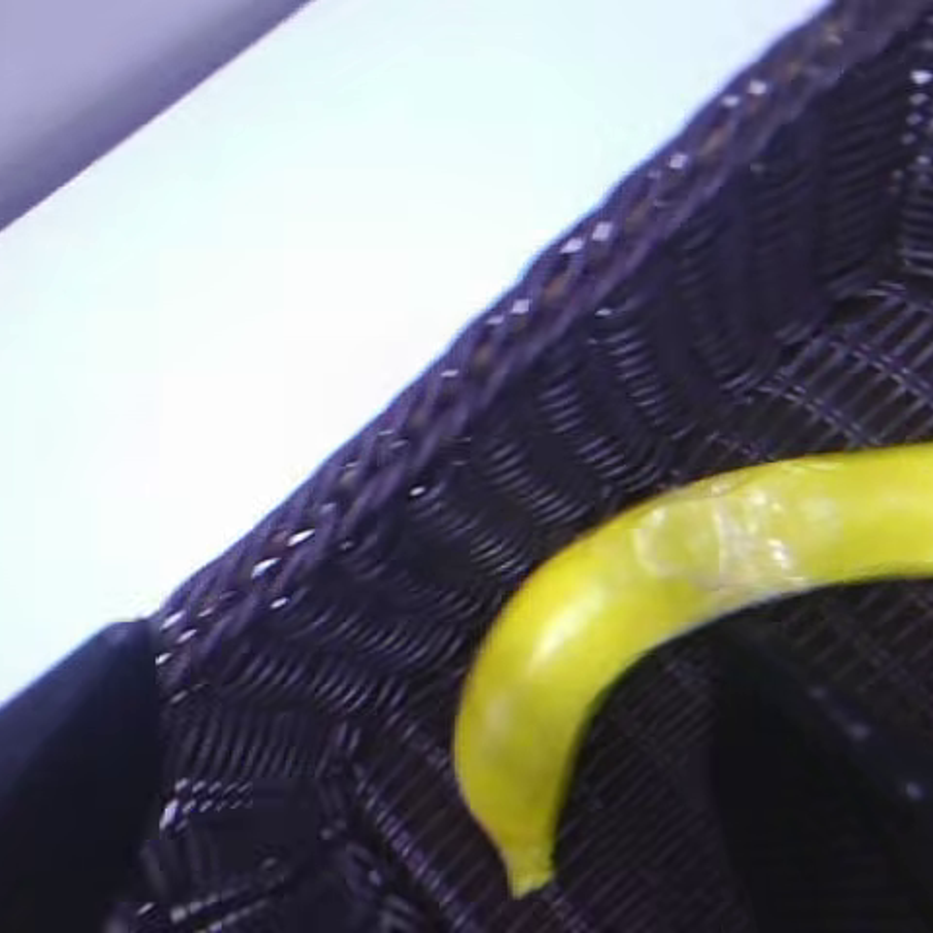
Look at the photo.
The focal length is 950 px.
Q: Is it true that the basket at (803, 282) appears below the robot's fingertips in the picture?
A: No.
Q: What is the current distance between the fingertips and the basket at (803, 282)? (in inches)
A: 8 inches in a straight line.
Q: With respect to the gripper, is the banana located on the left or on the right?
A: right
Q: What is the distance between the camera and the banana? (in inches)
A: The depth is 9 inches.
